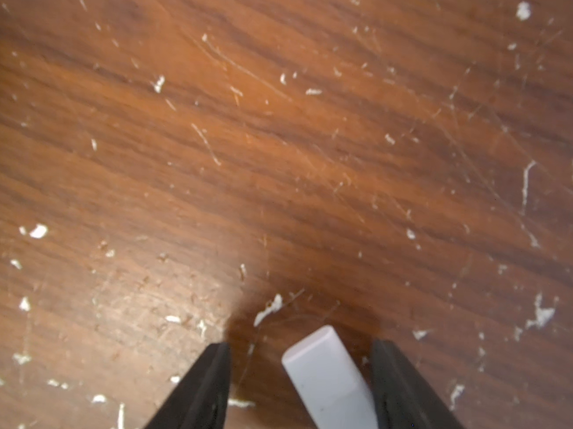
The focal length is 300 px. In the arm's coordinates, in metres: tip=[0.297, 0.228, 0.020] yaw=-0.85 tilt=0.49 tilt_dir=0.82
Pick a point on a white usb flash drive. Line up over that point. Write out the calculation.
White usb flash drive: pixel (333, 389)
Spot straight below the gripper: (299, 363)
Offset right in the picture ≈ 0.010 m
Offset up in the picture ≈ -0.008 m
Picture right, in the arm's axes = (cos(yaw), sin(yaw)) = (cos(-0.85), sin(-0.85)) = (0.660, -0.751)
Picture up, in the arm's axes = (-sin(yaw), cos(yaw)) = (0.751, 0.660)
Move = offset right × picture right + offset up × picture up = 0.010 × (0.660, -0.751) + (-0.008) × (0.751, 0.660) = (0.001, -0.013) m
Goal = tip + move = (0.297, 0.228) + (0.001, -0.013) = (0.298, 0.215) m
Length of the move = √(0.001² + (-0.013)²) = 0.013 m
Lined up to begin with (within 0.02 m)? 0.013 < 0.02, so yes
